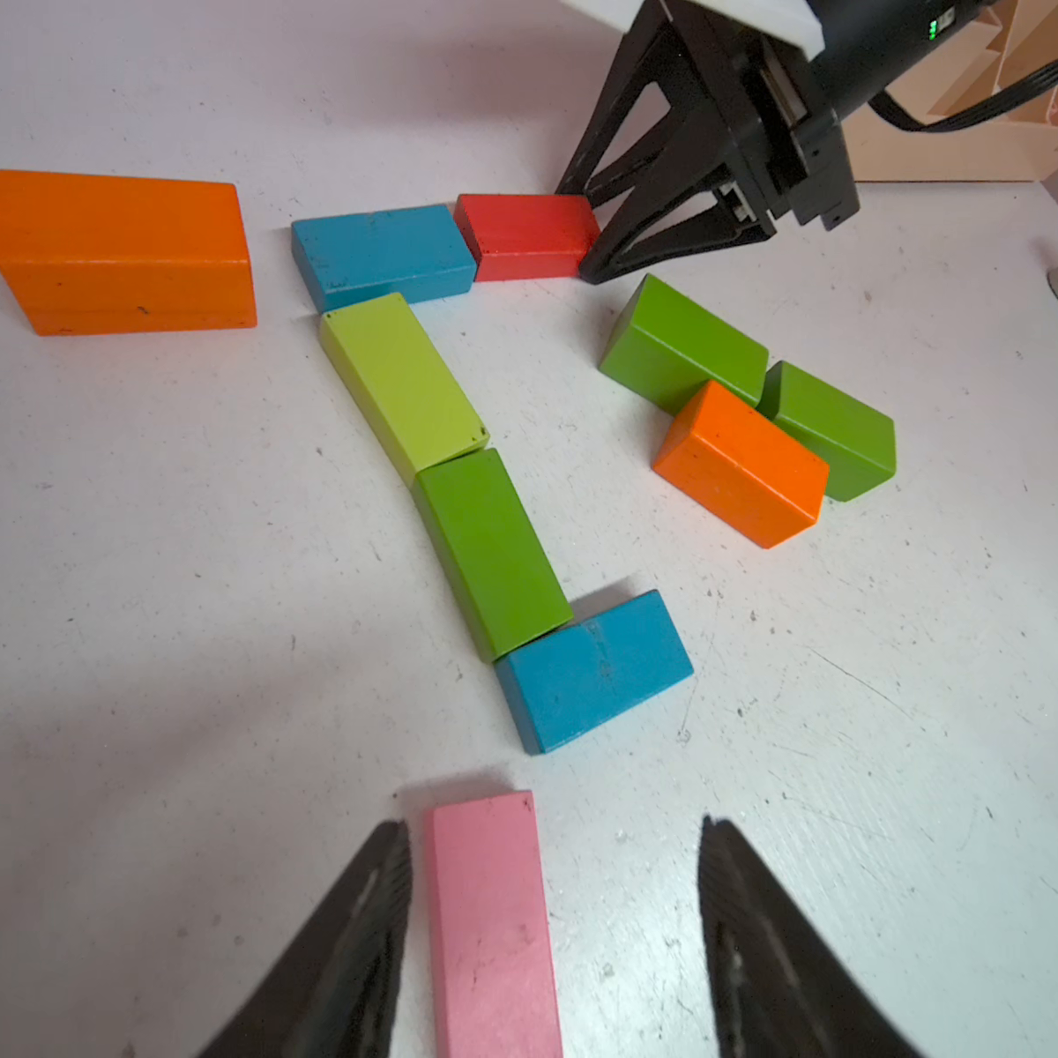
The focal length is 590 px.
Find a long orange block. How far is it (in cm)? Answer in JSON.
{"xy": [117, 248], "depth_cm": 16.2}
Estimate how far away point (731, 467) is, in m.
0.218
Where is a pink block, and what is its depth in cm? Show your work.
Position in the image: (488, 916)
Edge pixels: (430, 932), (548, 923)
Size in pixels = √((548 - 430)² + (932 - 923)²) = 118 px
True size ≈ 3.0 cm
Depth = focal length · true size / size in pixels = 590 · 3.0 / 118 = 15.0 cm
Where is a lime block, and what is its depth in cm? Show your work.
Position in the image: (403, 385)
Edge pixels: (352, 305), (448, 460)
Size in pixels = √((448 - 352)² + (460 - 305)²) = 182 px
True size ≈ 6.0 cm
Depth = focal length · true size / size in pixels = 590 · 6.0 / 182 = 19.5 cm
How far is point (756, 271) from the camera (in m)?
0.312
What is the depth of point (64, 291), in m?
0.164
